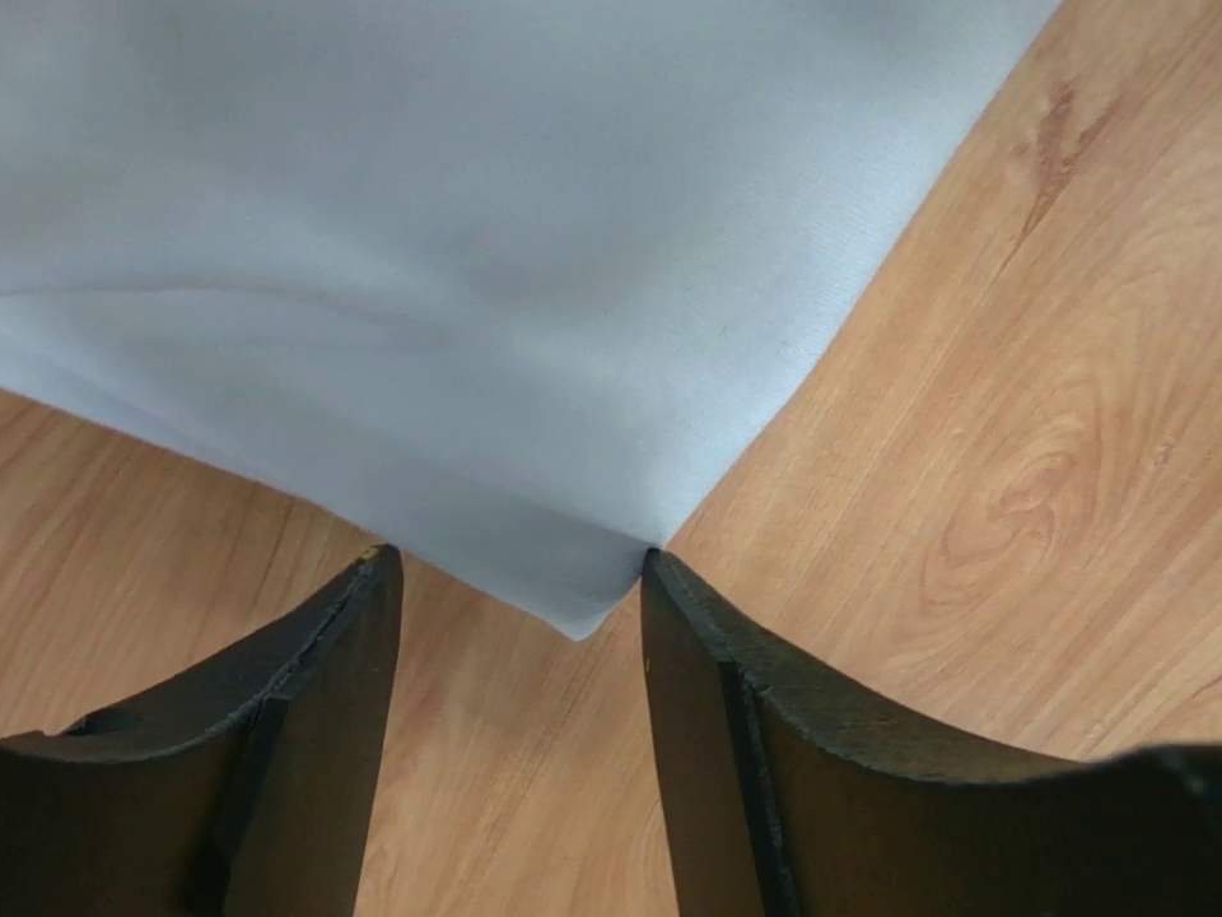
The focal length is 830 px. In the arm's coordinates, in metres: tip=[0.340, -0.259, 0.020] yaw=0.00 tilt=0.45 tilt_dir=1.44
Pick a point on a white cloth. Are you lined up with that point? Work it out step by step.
White cloth: pixel (424, 250)
Spot straight below the gripper: (516, 558)
Offset right in the image ≈ -0.015 m
Offset up in the image ≈ 0.057 m
Image right, in the arm's axes = (cos(yaw), sin(yaw)) = (cos(0.00), sin(0.00)) = (1.000, 0.000)
Image up, in the arm's axes = (-sin(yaw), cos(yaw)) = (0.000, 1.000)
Move = offset right * image right + offset up * image up = -0.015 * (1.000, 0.000) + 0.057 * (0.000, 1.000) = (-0.015, 0.057) m
Goal = tip + move = (0.340, -0.259) + (-0.015, 0.057) = (0.325, -0.202) m
Distance to move = sqrt((-0.015)^2 + 0.057^2) = 0.059 m
Lined up (within 0.02 m)? 0.059 >= 0.02, so no
